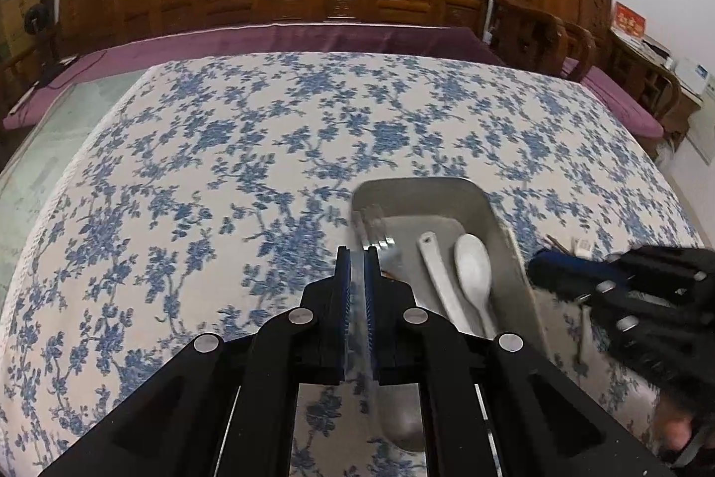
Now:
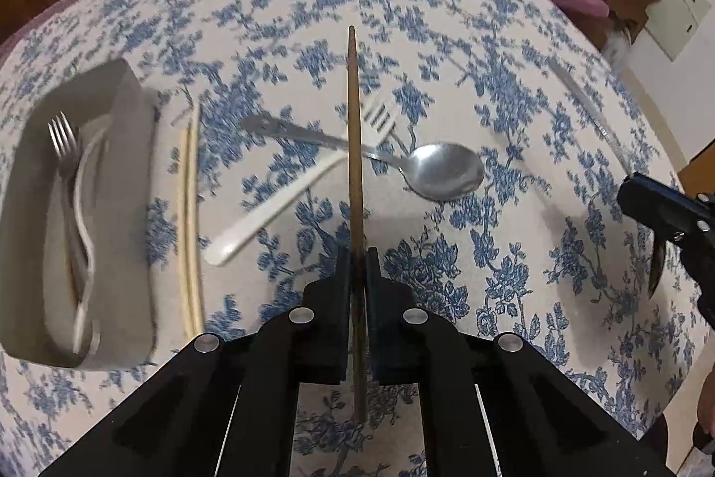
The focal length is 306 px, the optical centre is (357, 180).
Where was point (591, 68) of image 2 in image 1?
[669, 204]
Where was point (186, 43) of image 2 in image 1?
[453, 166]
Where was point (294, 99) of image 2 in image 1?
[555, 234]
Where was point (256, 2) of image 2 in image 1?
[489, 140]
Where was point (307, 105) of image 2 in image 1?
[562, 239]
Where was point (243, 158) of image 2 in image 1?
hidden
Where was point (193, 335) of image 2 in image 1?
hidden
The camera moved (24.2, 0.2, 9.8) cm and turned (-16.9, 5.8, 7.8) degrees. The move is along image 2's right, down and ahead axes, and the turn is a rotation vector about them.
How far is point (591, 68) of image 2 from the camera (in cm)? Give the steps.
Same point in image 1: (669, 204)
Lens distortion: too large to triangulate
Depth by eye ≈ 28.7 cm
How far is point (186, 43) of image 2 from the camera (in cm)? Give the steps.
Same point in image 1: (453, 166)
Lens distortion: too large to triangulate
Depth by eye ≈ 24.9 cm
